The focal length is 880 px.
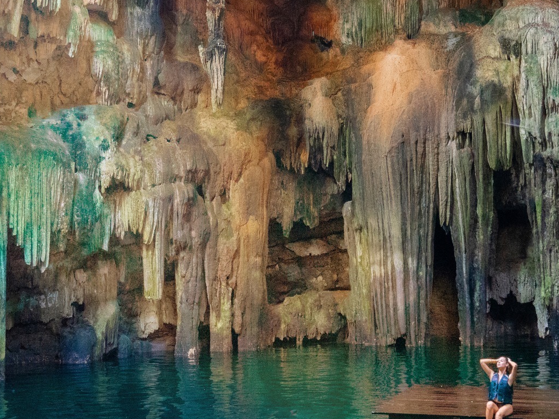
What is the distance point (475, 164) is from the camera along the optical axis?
1984cm

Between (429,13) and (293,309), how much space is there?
333 inches

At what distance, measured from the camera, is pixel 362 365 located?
1714 cm

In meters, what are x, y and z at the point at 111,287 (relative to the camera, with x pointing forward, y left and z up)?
(20.28, 3.87, -1.80)

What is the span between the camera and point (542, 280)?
19.1m

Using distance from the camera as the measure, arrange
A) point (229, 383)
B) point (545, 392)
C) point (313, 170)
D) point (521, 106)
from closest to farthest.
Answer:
point (545, 392)
point (229, 383)
point (521, 106)
point (313, 170)

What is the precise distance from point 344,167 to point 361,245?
6.58ft

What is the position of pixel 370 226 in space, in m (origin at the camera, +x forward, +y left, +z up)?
(21.09, -2.20, -0.40)

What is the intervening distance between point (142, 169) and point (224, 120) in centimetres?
294

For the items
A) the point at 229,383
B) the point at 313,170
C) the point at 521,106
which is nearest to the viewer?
the point at 229,383

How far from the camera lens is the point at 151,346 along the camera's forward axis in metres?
21.4

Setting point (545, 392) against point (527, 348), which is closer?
point (545, 392)

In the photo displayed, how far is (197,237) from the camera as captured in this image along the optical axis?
799 inches

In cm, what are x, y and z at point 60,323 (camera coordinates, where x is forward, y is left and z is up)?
(1994, 497, -261)

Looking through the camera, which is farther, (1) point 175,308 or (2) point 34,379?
(1) point 175,308

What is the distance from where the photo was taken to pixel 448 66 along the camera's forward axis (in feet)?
67.9

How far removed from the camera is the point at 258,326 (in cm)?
2186

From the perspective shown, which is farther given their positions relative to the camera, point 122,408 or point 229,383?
point 229,383

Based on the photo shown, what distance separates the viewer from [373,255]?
21.0m

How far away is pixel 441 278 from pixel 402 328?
4369 millimetres

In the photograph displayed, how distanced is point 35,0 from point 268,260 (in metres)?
9.88

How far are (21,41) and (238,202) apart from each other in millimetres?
6201

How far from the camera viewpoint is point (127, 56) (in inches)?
795
